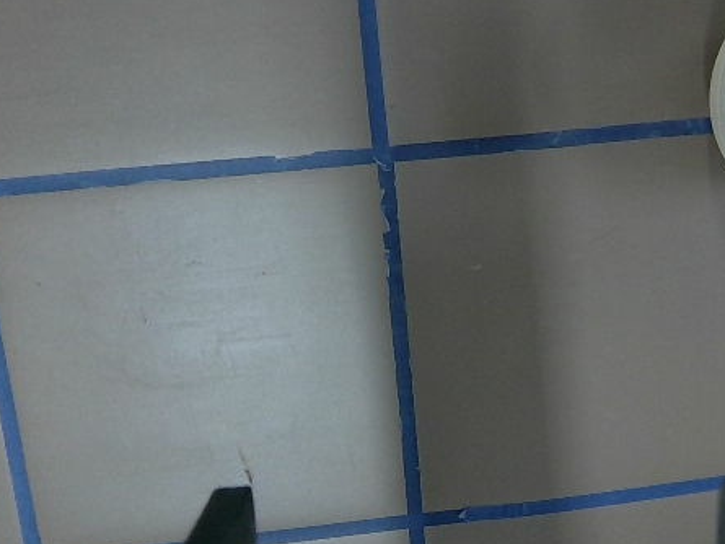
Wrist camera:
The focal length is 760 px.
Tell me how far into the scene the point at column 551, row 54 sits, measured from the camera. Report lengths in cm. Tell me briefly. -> Somewhere near 42.8 cm.
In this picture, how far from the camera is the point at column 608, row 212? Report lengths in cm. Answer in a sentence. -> I'd estimate 45.1 cm.
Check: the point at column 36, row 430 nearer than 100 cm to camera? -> Yes.
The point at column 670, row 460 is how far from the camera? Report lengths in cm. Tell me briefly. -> 49.1 cm or so.
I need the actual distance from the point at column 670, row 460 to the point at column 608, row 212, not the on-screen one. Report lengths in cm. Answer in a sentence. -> It's about 17.3 cm.
